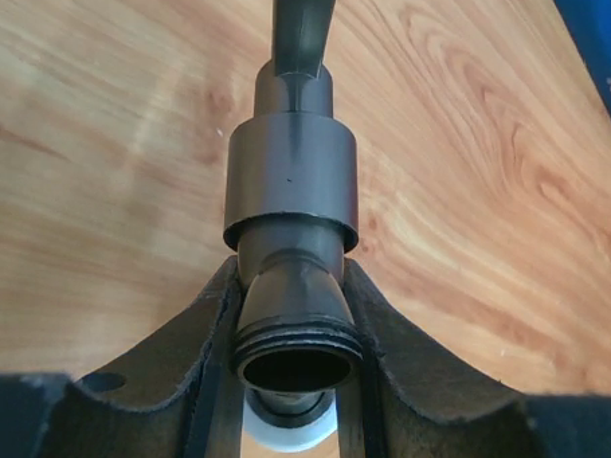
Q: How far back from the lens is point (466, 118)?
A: approximately 29.6 cm
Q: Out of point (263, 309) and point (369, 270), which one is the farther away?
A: point (369, 270)
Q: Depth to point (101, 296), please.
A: approximately 17.1 cm
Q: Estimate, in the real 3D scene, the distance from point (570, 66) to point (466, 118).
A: approximately 12.9 cm
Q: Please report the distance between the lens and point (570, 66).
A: approximately 37.5 cm
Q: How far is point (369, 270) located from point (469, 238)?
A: approximately 7.9 cm
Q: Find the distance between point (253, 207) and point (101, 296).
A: approximately 7.8 cm
